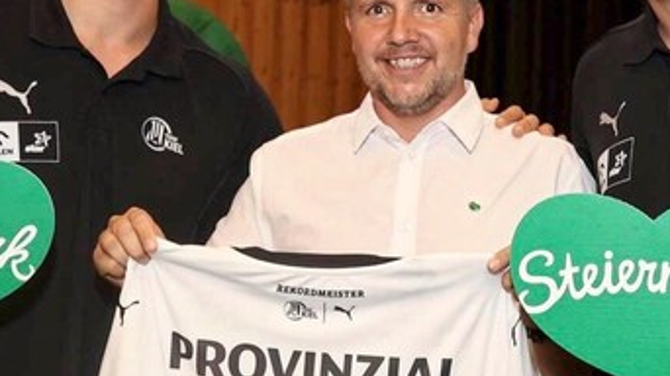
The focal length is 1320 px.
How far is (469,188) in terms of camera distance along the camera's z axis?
211 cm

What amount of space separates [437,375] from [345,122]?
49 cm

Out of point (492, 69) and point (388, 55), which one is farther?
point (492, 69)

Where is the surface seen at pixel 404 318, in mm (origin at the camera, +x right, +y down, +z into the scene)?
(104, 194, 1975)

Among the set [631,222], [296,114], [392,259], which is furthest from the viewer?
[296,114]

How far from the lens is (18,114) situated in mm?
2163

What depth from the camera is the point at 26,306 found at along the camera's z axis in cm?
214

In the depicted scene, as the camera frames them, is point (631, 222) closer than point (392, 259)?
Yes

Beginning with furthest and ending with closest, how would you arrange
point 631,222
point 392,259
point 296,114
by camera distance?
point 296,114 > point 392,259 > point 631,222

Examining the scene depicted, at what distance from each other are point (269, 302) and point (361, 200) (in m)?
0.23

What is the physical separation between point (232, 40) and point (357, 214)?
4564 mm

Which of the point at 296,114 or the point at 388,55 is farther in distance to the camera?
the point at 296,114

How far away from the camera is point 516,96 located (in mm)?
8259

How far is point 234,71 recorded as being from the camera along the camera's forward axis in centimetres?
236

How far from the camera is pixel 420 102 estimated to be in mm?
2113

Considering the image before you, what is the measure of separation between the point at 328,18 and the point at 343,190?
6.26 m

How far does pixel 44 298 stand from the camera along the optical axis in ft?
7.03

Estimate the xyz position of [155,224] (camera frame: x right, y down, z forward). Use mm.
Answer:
(-277, 56, 2078)

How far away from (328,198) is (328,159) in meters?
0.07

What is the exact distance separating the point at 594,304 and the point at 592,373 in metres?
0.32

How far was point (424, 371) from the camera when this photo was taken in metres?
1.97

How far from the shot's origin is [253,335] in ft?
6.68

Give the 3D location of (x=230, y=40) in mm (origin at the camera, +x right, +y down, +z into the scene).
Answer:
(-511, -726, 6542)
